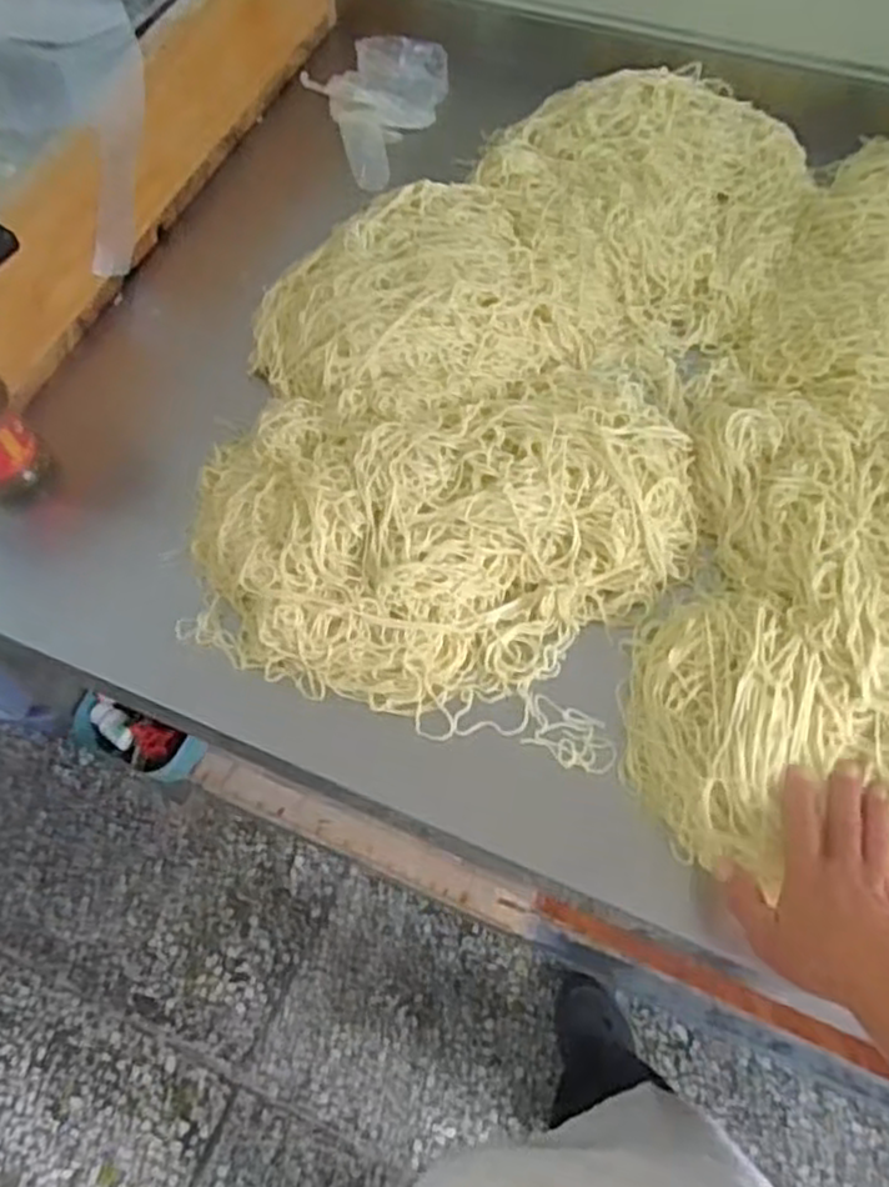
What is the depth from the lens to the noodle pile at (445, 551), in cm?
69.5
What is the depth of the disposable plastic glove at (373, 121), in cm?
91.6
